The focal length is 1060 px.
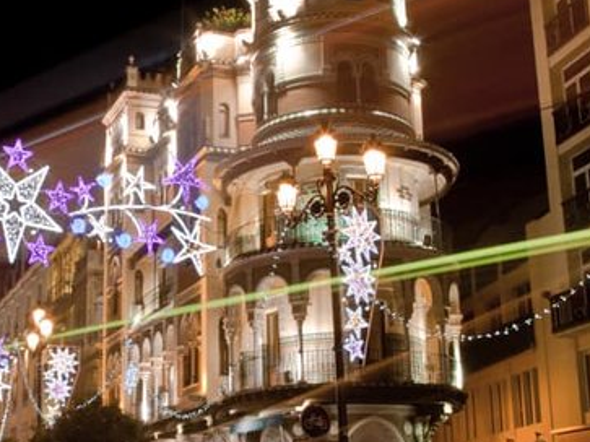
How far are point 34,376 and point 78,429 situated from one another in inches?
1420

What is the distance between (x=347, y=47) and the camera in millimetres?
36036

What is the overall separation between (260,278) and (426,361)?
19.7 ft

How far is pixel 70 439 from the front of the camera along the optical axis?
30.0 meters

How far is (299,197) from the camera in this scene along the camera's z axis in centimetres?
3664

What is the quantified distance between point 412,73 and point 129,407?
762 inches

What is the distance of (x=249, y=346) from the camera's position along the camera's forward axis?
1402 inches

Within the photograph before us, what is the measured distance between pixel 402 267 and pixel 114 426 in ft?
34.6

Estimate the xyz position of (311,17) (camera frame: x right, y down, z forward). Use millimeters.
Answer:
(509, -6791, 35840)

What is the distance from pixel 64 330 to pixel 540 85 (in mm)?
31970

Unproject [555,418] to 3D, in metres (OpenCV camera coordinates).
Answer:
(8.36, 6.41, 35.36)

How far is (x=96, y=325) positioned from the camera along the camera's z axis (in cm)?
5081

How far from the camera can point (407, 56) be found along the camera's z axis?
37735 millimetres

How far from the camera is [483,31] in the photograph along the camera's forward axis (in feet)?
135

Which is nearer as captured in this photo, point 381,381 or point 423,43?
point 381,381

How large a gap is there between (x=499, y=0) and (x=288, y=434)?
18138mm

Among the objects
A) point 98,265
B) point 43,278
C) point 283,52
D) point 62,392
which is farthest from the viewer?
point 43,278

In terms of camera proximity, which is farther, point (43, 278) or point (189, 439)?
point (43, 278)

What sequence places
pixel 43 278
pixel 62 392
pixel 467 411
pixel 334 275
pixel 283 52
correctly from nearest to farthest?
pixel 334 275 < pixel 62 392 < pixel 283 52 < pixel 467 411 < pixel 43 278

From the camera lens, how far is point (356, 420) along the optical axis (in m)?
33.1

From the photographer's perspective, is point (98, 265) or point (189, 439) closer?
point (189, 439)

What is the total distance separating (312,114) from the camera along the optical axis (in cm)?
3492

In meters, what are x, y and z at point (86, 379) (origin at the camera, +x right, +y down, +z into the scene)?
(-10.76, 8.21, 54.20)
